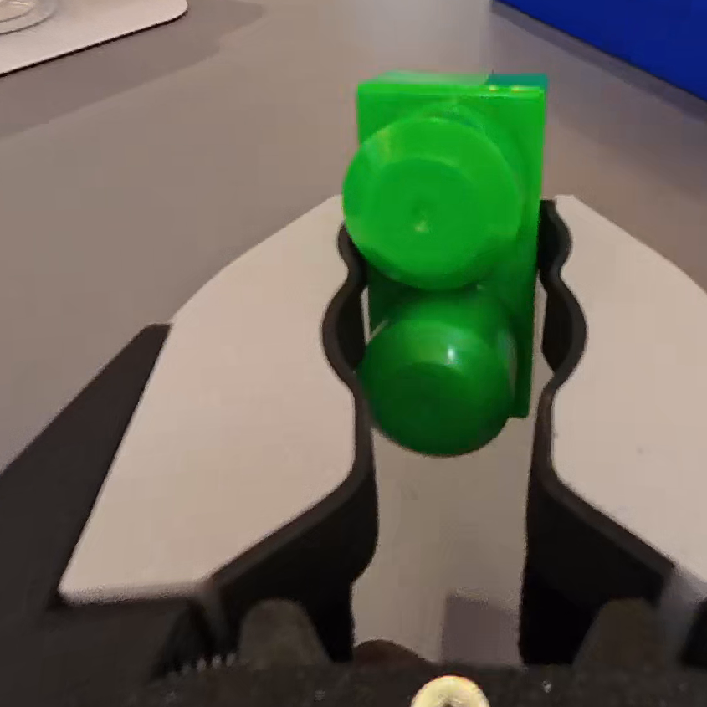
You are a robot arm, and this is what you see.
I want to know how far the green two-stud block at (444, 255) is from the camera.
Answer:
The green two-stud block at (444, 255) appears at a camera distance of 9.6 centimetres.
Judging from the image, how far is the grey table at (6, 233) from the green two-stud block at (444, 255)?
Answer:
The grey table at (6, 233) and the green two-stud block at (444, 255) are 31.3 centimetres apart.
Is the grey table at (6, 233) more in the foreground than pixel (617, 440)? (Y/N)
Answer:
N
